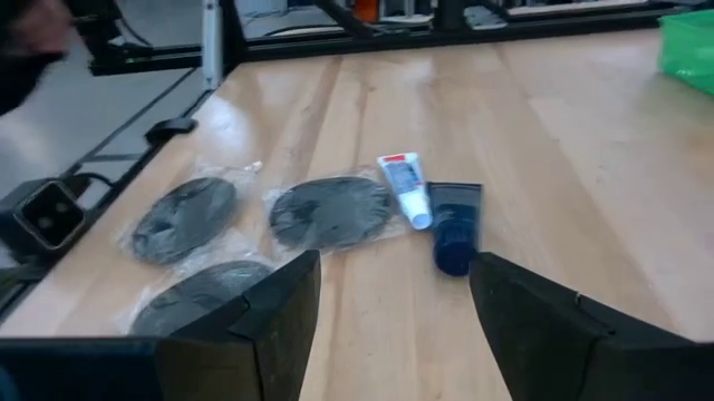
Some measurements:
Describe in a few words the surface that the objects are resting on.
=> A light wooden tabletop
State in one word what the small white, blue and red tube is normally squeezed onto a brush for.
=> Cleaning
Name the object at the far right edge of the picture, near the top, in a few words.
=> A bright green container
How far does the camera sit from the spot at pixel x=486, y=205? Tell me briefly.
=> About 11.3in.
